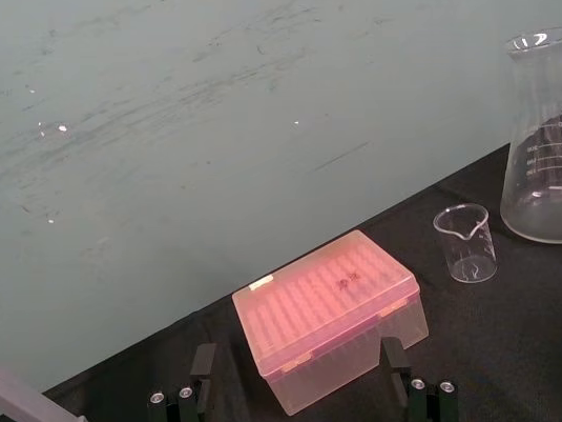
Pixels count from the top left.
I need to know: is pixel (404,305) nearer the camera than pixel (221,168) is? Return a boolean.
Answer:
True
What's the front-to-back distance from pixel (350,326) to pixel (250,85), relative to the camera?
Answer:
0.329 metres
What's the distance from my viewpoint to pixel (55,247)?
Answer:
0.589 metres
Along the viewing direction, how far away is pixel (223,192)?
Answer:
0.636 metres
